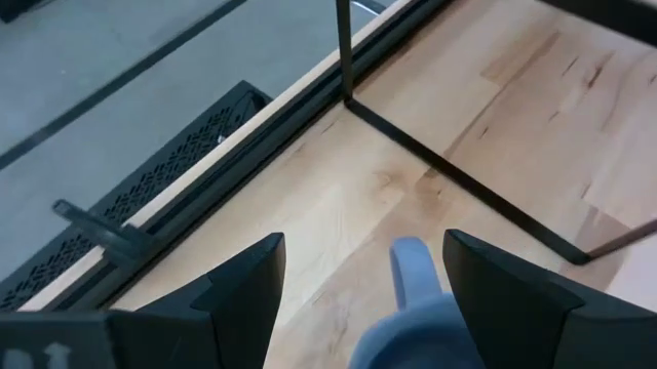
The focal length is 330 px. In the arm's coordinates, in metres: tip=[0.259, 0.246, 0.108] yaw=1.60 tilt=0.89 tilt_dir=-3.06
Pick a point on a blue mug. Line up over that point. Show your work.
Blue mug: at (411, 323)
Spot straight below the gripper: (361, 312)
Offset right in the picture ≈ 0.015 m
Offset up in the picture ≈ -0.021 m
Picture right, in the arm's axes = (cos(yaw), sin(yaw)) = (cos(1.60), sin(1.60)) = (-0.029, 1.000)
Picture up, in the arm's axes = (-sin(yaw), cos(yaw)) = (-1.000, -0.029)
Move = offset right * picture right + offset up * picture up = 0.015 * (-0.029, 1.000) + (-0.021) * (-1.000, -0.029) = (0.021, 0.016) m
Goal = tip + move = (0.259, 0.246) + (0.021, 0.016) = (0.280, 0.262) m
Distance to move = sqrt(0.021^2 + 0.016^2) = 0.026 m
Lined up before the move (within 0.02 m)? 0.026 >= 0.02, so no
